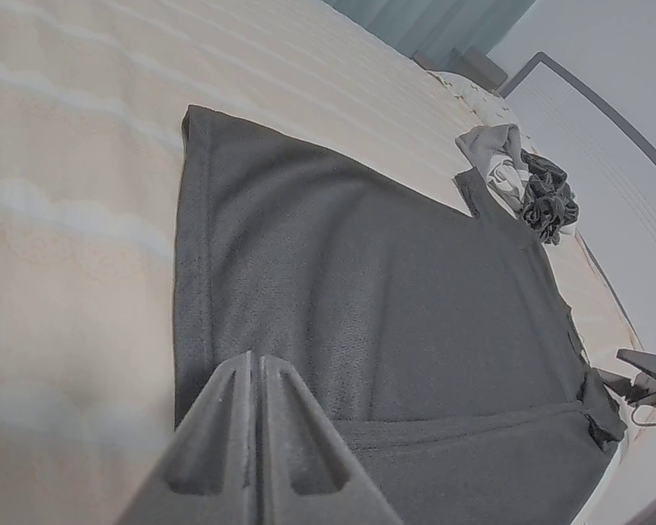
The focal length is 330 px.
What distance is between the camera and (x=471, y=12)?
1436 millimetres

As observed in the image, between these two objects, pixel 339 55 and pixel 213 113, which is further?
pixel 339 55

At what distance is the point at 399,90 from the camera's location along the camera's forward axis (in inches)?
26.55

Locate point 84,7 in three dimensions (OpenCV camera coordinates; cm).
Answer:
(-19.4, -20.6, 17.4)

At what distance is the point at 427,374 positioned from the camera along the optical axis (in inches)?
7.85

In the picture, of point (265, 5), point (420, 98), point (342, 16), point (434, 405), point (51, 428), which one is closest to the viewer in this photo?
point (51, 428)

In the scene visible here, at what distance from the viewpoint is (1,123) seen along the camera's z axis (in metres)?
0.100

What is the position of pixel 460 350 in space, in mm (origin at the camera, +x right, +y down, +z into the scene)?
(93, 63, 236)

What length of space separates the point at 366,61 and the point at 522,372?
2.122 ft

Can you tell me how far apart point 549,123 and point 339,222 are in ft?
5.450

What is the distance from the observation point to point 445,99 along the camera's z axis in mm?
1016

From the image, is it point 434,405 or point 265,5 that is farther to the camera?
point 265,5

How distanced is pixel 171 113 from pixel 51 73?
0.267ft

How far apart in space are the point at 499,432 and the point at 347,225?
0.175 m

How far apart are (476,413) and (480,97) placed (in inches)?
53.46

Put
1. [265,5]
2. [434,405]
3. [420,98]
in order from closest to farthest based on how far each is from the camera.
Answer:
[434,405] < [265,5] < [420,98]

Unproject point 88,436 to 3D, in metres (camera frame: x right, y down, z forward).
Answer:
(-0.071, 0.059, 0.085)

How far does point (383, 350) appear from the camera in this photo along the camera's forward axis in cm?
19.0

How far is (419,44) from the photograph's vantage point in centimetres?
154.2

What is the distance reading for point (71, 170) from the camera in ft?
0.394

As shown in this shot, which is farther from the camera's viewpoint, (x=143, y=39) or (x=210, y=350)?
(x=143, y=39)

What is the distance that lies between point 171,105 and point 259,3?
1.439 ft

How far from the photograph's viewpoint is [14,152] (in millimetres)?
102
